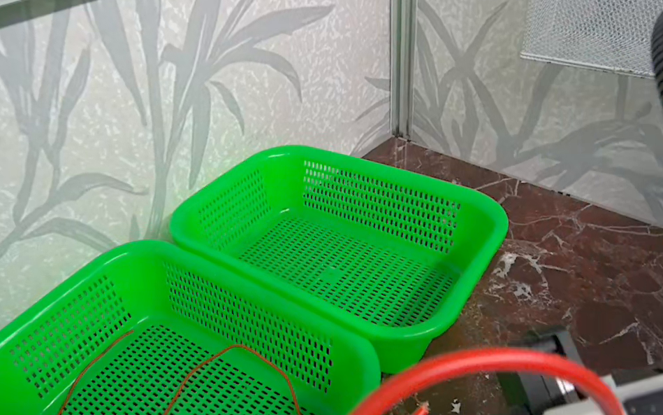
Q: Judge whether pixel x=624, y=297 lies more than 34cm away from the camera.
A: Yes.
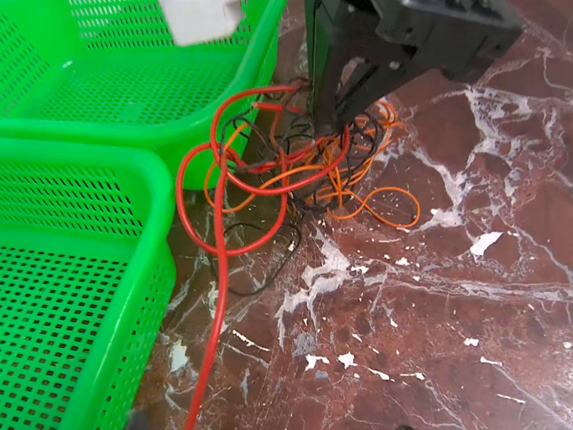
Q: Judge whether pixel x=6, y=294 lies more than 68cm away from the camera.
A: No.
